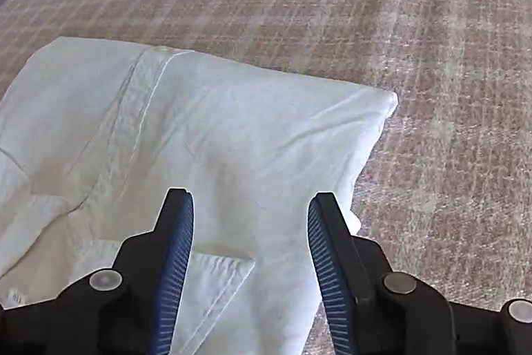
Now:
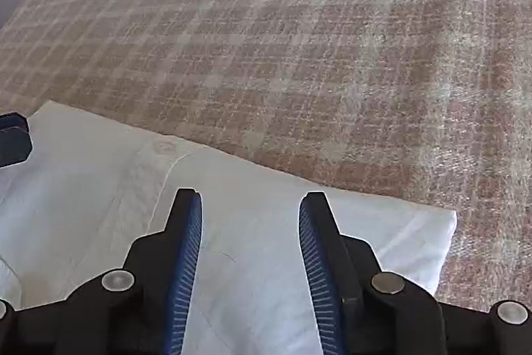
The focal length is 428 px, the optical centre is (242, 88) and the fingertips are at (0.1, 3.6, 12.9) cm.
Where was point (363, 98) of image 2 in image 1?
[326, 25]
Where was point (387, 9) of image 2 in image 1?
out of view
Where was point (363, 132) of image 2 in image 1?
[324, 49]
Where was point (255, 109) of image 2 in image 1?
[237, 38]
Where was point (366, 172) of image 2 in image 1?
[327, 72]
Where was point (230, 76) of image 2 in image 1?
[217, 16]
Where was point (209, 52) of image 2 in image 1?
[200, 0]
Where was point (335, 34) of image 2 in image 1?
out of view
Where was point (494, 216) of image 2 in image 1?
[431, 104]
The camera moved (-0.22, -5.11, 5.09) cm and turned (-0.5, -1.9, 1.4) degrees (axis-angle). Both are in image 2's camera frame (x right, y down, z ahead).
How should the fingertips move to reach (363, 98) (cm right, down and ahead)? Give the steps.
Same point in image 1: (326, 25)
Lens distortion: small
Corrected for the turn = (326, 25) rotated by (0.5, 1.9, -1.4) degrees = (339, 18)
Disparity in y = 18 - 98 = -80 px
Pixels from centre = 18 - 88 = -70 px
Depth = (focal length × move down - pixels from centre × move ahead) / disparity = (428 × (-5.11) - (-70) × 5.09) / (-80) = (-2187.08 - (-356.3)) / (-80) = -1830.78 / (-80) = 22.9 cm
Right of the camera ≈ 6.7 cm
Down from the camera ≈ 0.5 cm
From the fingertips = (right, down, depth) - fingertips = (6.7, 0.5, 22.9) - (0.1, 3.6, 12.9) = (6.6, -3.1, 10.0) cm
Would closing now pinch that exact spot? no
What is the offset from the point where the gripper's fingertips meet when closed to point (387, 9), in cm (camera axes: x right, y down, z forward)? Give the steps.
Same point in image 1: out of view, so can't triangulate
Depth by eye ≈ 26.2 cm
Right of the camera ≈ 9.3 cm
Down from the camera ≈ -5.1 cm
From the fingertips = (right, down, depth) - fingertips = (9.3, -5.1, 26.2) - (0.1, 3.6, 12.9) = (9.2, -8.7, 13.3) cm
Would closing now pinch that exact spot? no
